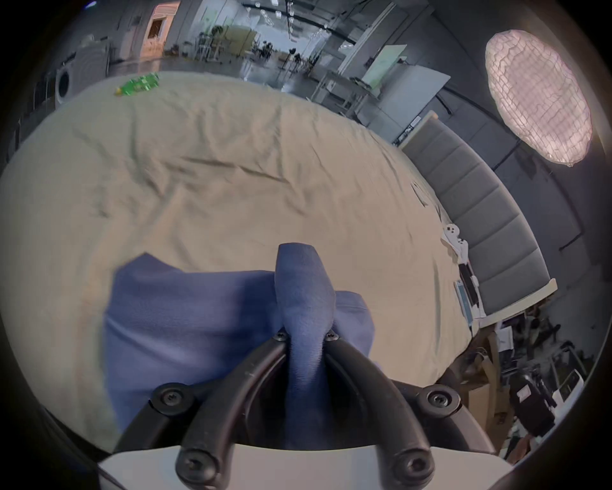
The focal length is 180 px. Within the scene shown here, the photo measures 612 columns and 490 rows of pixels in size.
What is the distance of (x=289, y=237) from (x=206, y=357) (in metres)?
0.160

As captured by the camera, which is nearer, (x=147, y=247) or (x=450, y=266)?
(x=147, y=247)

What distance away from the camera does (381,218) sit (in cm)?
36.1

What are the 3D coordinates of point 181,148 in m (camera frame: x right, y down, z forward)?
(-0.194, -0.153, 0.214)

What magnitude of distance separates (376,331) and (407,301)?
10.2cm

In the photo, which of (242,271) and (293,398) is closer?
(293,398)

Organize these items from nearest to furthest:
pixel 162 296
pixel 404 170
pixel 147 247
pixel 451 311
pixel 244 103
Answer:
pixel 162 296, pixel 147 247, pixel 451 311, pixel 244 103, pixel 404 170

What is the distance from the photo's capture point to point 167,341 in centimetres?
9.9

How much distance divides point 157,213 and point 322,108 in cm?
86.0

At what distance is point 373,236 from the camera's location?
0.312m

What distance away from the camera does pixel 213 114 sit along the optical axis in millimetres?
299

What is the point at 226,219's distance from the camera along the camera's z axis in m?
0.195

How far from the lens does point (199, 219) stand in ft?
0.583

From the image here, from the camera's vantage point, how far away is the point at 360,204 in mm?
348

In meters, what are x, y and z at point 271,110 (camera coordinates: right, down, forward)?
(-0.102, -0.393, 0.427)

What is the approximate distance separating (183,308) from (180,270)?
0.128 feet

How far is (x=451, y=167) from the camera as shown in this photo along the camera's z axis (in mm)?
690

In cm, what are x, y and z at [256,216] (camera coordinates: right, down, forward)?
(-6.2, -3.7, 21.7)

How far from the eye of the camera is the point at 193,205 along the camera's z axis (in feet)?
0.594

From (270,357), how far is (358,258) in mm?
218

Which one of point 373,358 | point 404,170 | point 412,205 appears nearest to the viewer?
point 373,358

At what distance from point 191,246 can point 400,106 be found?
3.417 meters

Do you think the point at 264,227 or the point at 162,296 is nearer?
the point at 162,296
